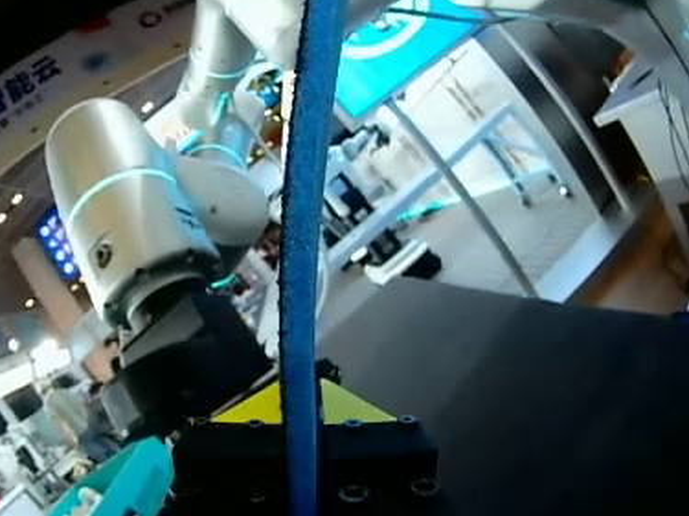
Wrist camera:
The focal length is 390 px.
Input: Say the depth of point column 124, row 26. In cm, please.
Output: 468.3cm
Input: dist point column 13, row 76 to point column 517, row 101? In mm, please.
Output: 7254mm
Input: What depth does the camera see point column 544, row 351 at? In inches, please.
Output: 14.2in
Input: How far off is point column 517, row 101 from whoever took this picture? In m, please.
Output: 1.754m
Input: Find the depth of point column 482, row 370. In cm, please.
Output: 42.1cm
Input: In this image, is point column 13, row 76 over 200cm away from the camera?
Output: Yes
